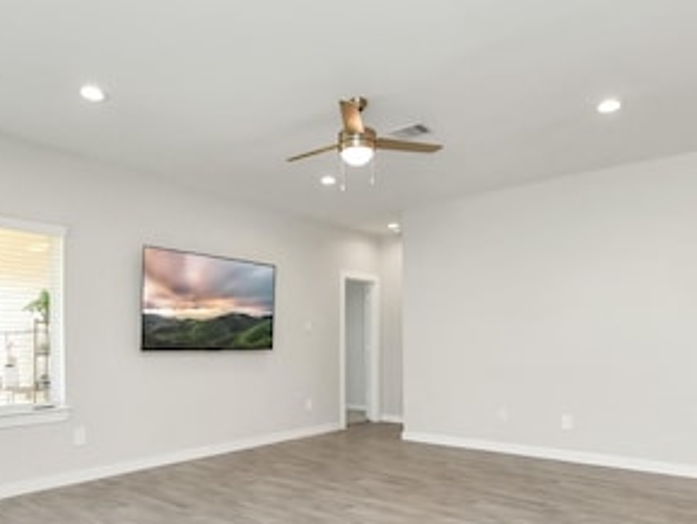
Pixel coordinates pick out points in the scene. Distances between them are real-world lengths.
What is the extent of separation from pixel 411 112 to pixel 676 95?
1.67 meters

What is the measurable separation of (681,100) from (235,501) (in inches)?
161

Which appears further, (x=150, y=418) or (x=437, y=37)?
(x=150, y=418)

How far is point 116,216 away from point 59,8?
2.55m

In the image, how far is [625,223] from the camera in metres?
5.54

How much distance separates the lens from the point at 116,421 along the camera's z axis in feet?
15.9

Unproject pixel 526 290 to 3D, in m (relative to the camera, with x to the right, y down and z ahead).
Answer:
(1.79, 0.35, 6.01)

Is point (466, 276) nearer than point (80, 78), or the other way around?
point (80, 78)

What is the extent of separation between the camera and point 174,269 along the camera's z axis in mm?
5468

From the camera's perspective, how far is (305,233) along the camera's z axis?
7190mm

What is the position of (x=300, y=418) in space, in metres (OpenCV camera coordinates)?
(-0.61, 1.97, 6.84)

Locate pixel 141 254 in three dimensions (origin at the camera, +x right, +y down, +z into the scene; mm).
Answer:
(-1935, -31, 5241)

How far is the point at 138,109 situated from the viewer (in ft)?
13.0

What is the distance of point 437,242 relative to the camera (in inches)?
262

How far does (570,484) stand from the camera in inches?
182

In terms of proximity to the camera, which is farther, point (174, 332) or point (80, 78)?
point (174, 332)

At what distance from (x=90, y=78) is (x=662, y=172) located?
4682mm

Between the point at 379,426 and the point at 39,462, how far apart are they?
180 inches

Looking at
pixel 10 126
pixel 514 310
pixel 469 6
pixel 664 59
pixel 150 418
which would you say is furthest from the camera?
pixel 514 310

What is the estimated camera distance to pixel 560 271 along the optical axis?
5833 millimetres

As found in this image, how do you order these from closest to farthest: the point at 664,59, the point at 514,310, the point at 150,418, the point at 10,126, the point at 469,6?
the point at 469,6 < the point at 664,59 < the point at 10,126 < the point at 150,418 < the point at 514,310

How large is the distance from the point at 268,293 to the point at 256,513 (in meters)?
3.04

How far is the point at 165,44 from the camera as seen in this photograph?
3.16 meters
